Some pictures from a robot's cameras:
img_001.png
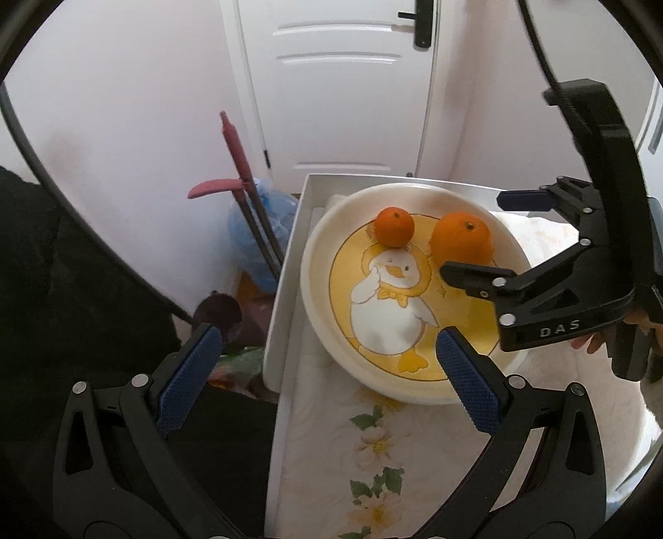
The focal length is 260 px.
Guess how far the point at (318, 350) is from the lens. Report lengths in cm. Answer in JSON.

{"result_cm": 17.9}

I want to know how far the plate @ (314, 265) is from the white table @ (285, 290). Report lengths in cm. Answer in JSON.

{"result_cm": 3.0}

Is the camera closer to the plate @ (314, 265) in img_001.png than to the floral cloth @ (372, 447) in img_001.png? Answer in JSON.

{"result": false}

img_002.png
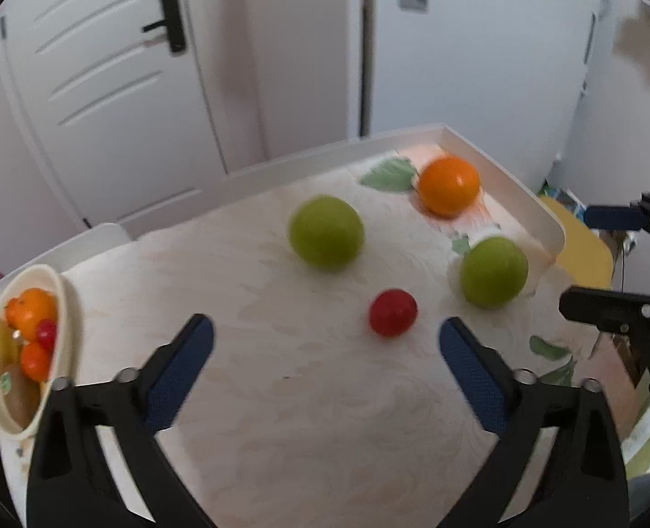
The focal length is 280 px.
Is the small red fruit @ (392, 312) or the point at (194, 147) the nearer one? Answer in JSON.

{"result": "small red fruit @ (392, 312)"}

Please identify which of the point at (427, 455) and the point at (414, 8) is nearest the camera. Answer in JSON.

{"result": "point at (427, 455)"}

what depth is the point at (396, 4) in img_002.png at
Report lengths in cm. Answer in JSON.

{"result_cm": 20.5}

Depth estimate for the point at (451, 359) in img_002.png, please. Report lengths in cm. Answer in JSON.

{"result_cm": 9.6}

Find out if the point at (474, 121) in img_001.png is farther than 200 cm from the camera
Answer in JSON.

{"result": false}

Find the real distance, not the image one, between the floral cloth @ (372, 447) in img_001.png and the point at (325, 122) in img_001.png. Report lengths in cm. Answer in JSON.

{"result_cm": 113.8}

